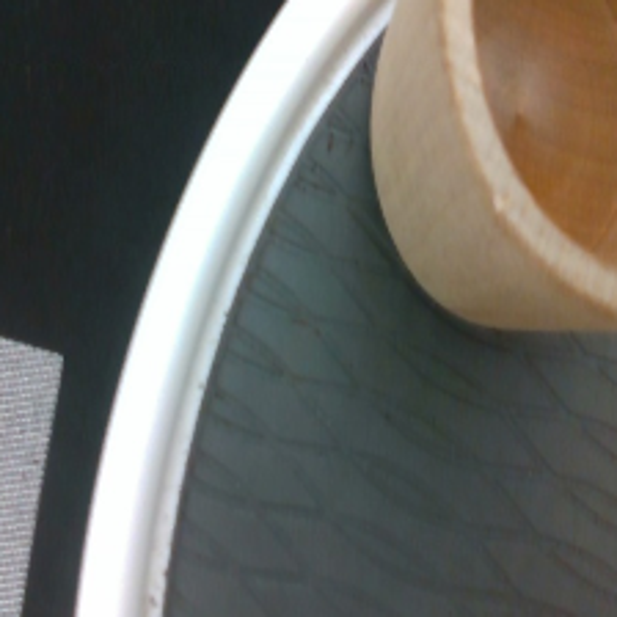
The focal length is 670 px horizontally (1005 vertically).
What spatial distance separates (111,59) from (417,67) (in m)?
0.269

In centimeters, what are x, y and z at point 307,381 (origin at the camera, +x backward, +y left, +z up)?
(-15.2, 0.3, -1.1)

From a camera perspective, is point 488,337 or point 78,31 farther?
point 78,31

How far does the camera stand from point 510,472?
0.155 meters

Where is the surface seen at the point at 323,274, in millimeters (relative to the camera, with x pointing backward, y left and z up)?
(-153, -1, 5)

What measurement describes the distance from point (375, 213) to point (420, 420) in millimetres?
33

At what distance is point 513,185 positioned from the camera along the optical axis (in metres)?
0.086

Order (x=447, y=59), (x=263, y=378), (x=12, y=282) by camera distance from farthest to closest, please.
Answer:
(x=12, y=282) → (x=263, y=378) → (x=447, y=59)

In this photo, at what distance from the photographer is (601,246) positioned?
13.6cm

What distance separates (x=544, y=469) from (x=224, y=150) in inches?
3.40

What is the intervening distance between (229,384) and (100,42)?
0.227 m

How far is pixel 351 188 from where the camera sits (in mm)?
154

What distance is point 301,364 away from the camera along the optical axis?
0.152m

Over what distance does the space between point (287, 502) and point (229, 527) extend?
1.3 cm

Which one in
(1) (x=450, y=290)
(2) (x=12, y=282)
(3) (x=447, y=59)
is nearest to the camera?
(3) (x=447, y=59)

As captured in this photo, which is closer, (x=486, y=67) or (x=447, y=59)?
(x=447, y=59)

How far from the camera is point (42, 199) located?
32.8cm

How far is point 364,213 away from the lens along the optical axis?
15.4 cm

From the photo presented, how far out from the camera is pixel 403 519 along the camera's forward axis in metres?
0.153

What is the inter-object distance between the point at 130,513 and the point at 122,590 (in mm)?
10

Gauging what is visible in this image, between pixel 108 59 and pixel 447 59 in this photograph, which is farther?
pixel 108 59

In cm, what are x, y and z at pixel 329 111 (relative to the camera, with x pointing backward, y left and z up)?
(-15.4, -0.2, 3.0)

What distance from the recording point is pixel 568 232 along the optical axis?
14.0 cm
